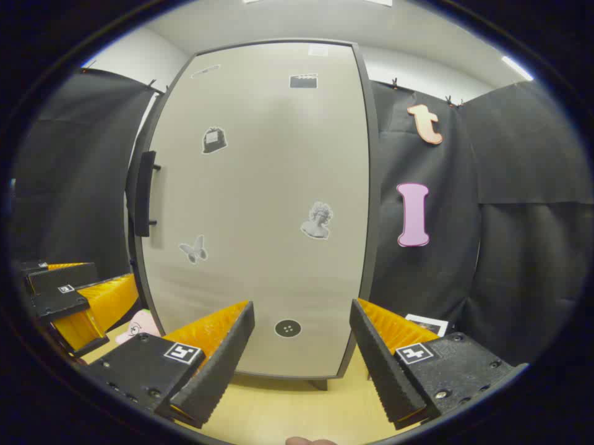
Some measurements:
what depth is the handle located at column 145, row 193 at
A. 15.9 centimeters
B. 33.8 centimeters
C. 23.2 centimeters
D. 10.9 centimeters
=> C
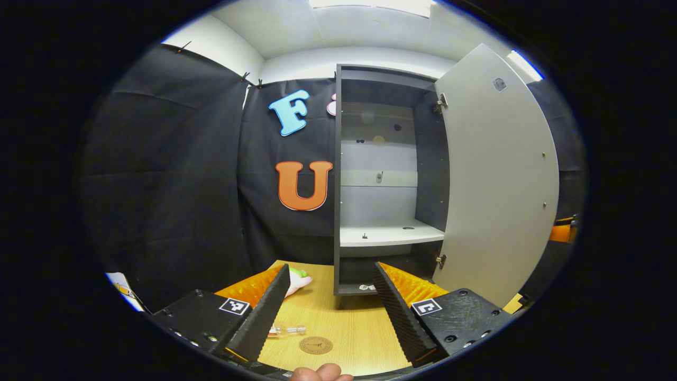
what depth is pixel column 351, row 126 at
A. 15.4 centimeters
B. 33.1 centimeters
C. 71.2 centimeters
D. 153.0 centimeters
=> C
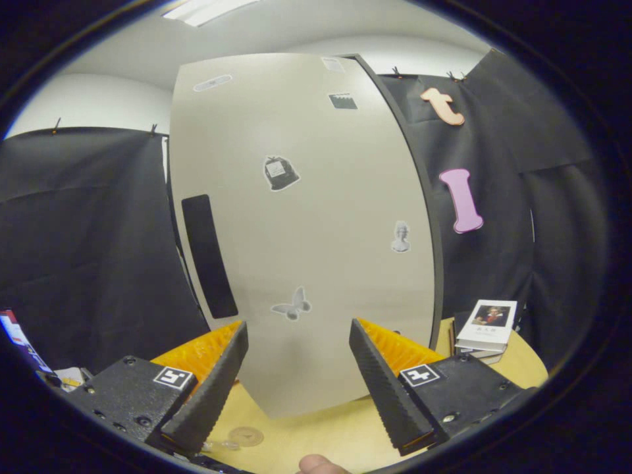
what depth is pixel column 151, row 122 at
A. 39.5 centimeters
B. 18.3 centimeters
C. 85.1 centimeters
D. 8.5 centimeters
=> C
